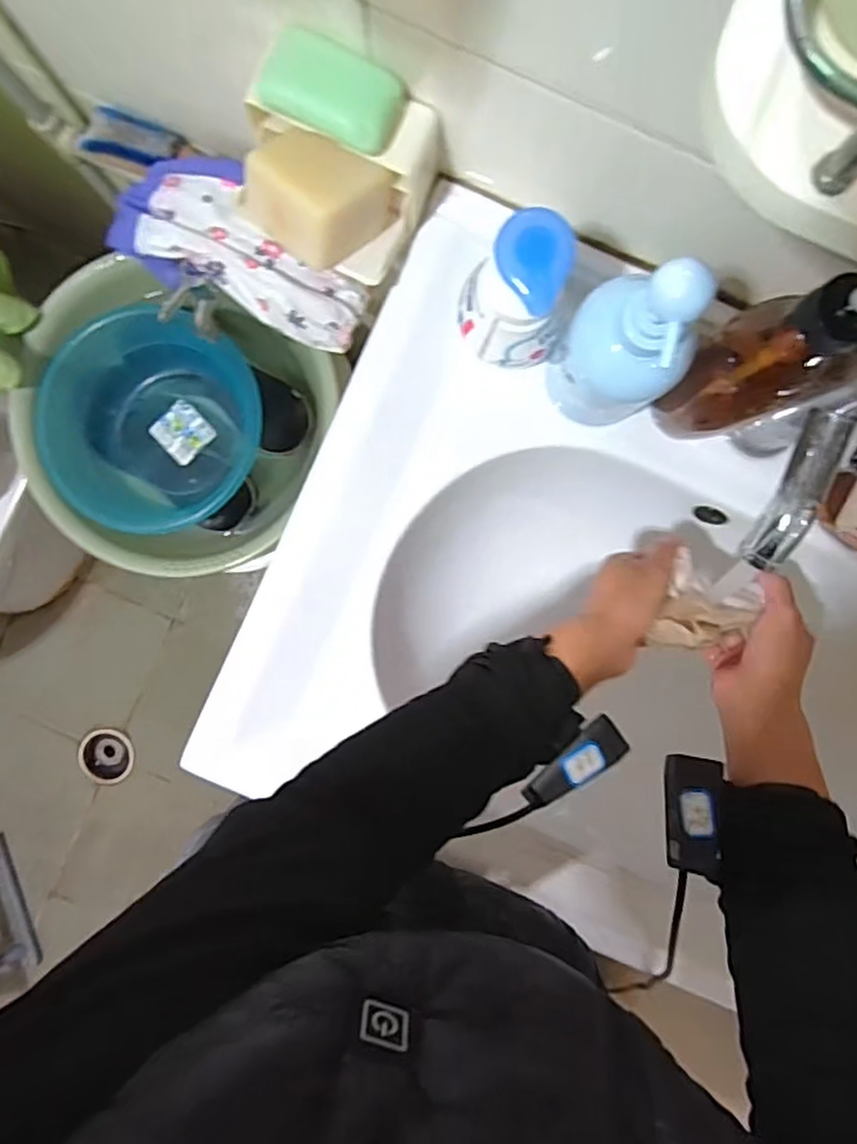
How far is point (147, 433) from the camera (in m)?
0.695
